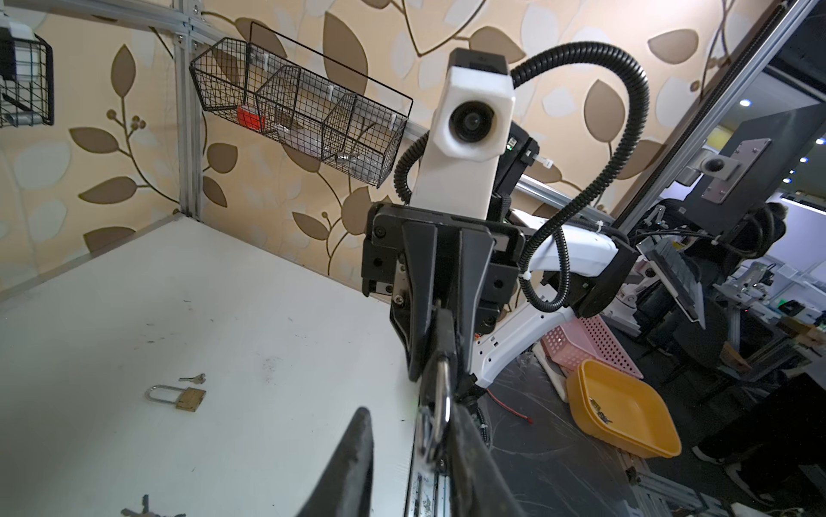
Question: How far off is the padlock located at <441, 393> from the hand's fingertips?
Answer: roughly 1.4 cm

